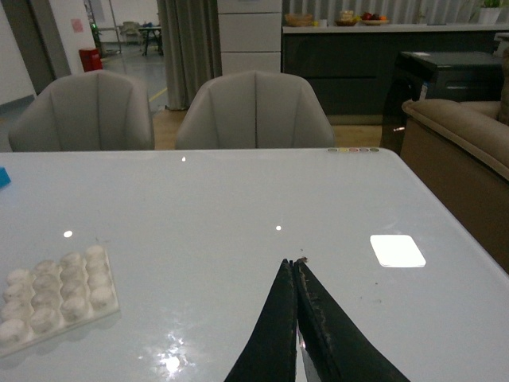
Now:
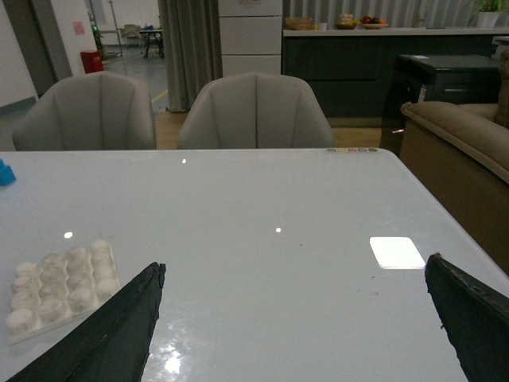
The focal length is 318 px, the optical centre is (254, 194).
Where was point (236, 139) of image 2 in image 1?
[235, 139]
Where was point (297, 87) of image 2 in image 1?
[297, 86]
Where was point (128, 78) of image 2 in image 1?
[125, 77]
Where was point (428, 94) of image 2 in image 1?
[429, 91]
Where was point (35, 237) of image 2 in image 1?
[29, 242]
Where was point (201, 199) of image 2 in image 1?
[200, 201]
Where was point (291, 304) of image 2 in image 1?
hidden
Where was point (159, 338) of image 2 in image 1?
[156, 349]
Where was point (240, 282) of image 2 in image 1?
[239, 288]
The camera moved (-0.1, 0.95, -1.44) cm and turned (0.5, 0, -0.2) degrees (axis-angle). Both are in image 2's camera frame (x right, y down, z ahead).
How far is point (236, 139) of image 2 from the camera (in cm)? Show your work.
Same point in image 1: (235, 139)
Lens distortion: small
With the camera's turn undone = (235, 139) rotated by (-0.5, 0, 0.2) degrees = (235, 142)
Disparity in y = 142 − 139 = 3 px, too small to triangulate
Depth ≈ 101.3 cm
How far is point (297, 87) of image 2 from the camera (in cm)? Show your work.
Same point in image 1: (297, 86)
Lens distortion: small
With the camera's turn undone = (297, 86) rotated by (-0.5, 0, 0.2) degrees = (297, 89)
Disparity in y = 89 − 87 = 2 px, too small to triangulate
Depth ≈ 101.6 cm
